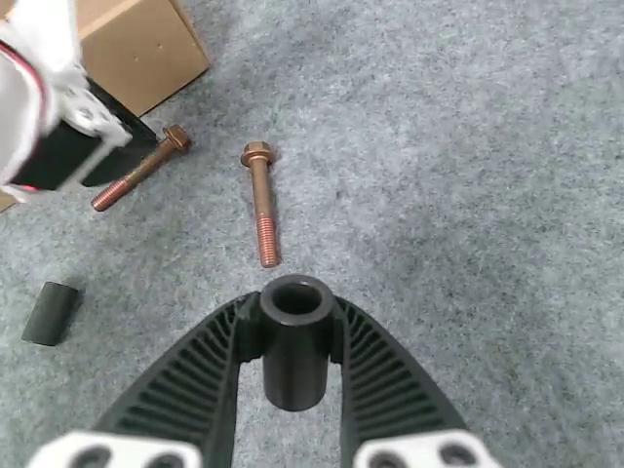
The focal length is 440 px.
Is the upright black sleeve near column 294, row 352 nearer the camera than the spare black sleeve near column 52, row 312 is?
Yes

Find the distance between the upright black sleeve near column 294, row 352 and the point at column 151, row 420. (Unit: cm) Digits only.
4.3

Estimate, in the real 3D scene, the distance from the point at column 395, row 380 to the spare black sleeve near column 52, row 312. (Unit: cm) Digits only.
21.8

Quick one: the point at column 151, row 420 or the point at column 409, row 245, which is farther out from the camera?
point at column 409, row 245

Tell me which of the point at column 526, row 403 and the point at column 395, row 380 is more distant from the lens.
point at column 526, row 403

